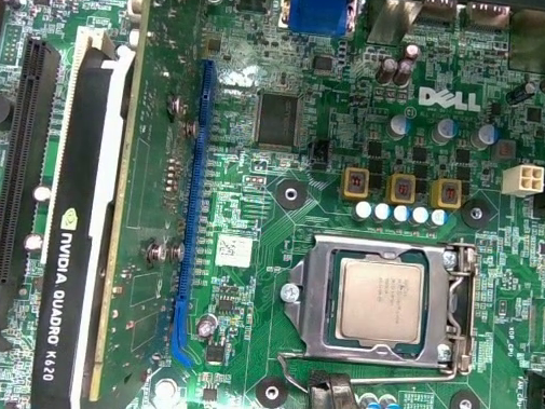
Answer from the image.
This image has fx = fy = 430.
the cpu at (382, 301) breadth: 0.032 meters
Euclidean distance the green motherboard at (278, 195) to the cpu at (382, 301): 0.057 meters
